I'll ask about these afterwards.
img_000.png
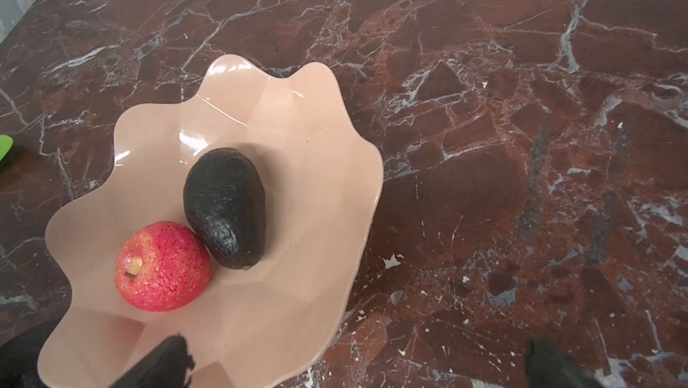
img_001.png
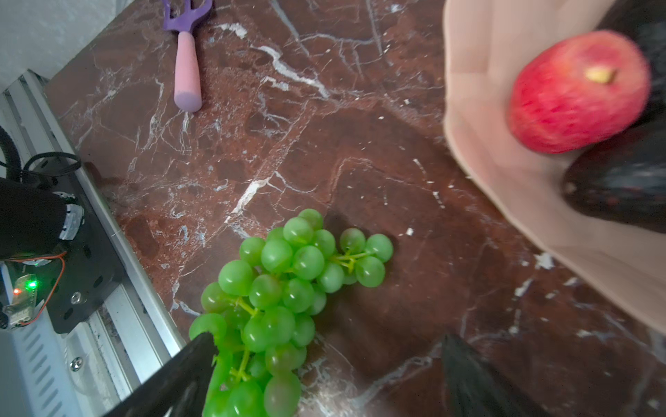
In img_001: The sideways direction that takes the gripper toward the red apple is right.
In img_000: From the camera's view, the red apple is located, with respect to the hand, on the left.
